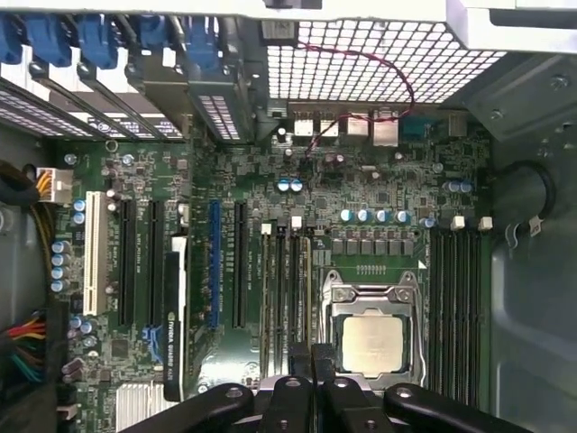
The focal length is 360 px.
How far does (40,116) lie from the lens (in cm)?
20.4

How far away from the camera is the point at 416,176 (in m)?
0.266

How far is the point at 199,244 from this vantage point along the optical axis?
20.8 cm

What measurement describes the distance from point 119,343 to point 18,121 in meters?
0.160

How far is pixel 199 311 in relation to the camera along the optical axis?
0.693 ft

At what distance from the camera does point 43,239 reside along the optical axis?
0.819ft

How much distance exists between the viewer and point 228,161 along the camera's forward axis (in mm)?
263

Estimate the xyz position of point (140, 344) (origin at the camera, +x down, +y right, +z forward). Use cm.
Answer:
(8.9, -10.7, 25.8)

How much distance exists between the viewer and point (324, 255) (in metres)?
0.263

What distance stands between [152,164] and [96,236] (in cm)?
6.4

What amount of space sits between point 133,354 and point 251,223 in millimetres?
128

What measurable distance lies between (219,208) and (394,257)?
0.438 feet

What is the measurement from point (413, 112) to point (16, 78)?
0.223 meters

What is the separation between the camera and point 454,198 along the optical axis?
26.7 centimetres

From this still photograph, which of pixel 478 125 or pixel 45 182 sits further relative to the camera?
pixel 478 125

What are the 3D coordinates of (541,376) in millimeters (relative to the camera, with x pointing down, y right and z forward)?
(95, 156, 216)

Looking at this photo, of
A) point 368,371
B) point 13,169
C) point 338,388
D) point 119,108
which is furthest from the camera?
point 368,371

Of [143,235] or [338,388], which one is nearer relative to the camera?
[338,388]

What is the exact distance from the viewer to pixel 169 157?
26.2cm

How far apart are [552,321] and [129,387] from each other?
27.8 centimetres

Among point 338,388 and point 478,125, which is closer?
point 338,388

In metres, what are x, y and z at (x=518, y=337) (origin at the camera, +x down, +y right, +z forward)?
(0.078, 0.157, 0.239)

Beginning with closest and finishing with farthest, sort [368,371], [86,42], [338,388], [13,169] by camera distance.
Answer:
[338,388] < [86,42] < [13,169] < [368,371]
